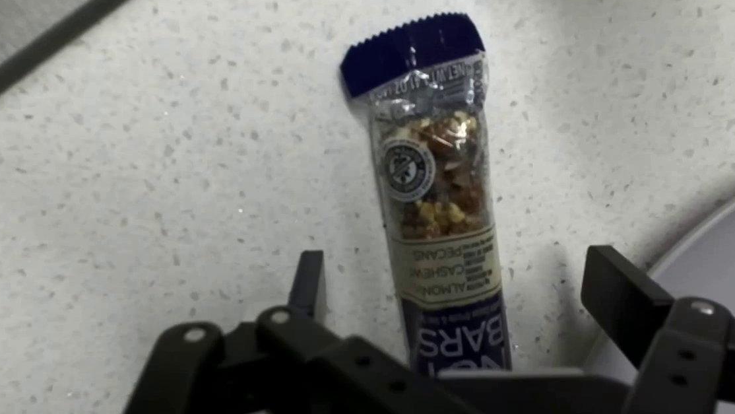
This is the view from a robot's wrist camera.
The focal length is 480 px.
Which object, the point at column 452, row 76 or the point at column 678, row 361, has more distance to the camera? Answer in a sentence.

That's the point at column 452, row 76.

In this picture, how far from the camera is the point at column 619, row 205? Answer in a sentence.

The depth is 17.3 centimeters.

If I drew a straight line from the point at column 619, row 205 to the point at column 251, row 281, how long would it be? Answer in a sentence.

It comes to 13.4 centimeters.

